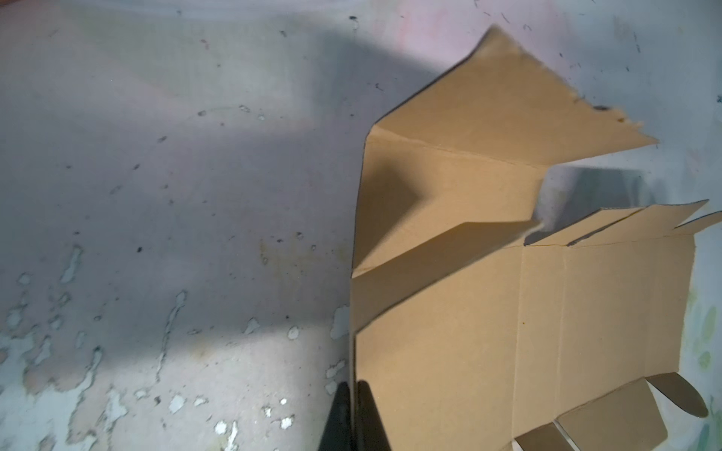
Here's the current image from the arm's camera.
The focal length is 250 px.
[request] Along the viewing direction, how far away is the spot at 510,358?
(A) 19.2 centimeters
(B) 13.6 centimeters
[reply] A
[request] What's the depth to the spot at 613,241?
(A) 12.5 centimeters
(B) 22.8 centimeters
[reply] B
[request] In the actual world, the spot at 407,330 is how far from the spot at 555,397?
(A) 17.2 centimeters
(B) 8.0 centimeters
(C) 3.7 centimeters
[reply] A
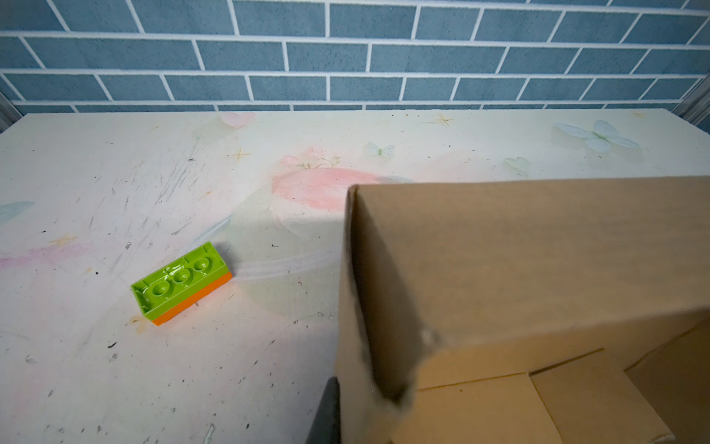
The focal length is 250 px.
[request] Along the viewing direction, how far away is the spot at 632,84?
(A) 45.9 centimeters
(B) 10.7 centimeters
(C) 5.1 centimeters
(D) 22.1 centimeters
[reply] A
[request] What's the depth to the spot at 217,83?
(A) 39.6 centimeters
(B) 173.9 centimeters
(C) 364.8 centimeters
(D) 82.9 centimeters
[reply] A
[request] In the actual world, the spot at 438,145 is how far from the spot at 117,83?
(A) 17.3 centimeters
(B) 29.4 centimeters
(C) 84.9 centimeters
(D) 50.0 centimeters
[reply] D
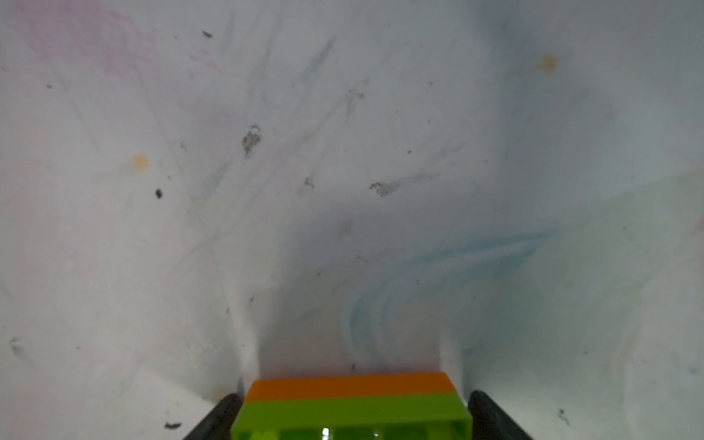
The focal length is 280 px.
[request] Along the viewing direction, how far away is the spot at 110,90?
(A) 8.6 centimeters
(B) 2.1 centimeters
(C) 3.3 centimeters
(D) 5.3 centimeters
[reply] A
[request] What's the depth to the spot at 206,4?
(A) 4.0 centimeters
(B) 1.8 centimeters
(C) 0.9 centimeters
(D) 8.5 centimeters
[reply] D
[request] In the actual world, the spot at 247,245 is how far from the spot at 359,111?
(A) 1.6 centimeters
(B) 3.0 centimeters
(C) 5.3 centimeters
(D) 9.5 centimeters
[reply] C
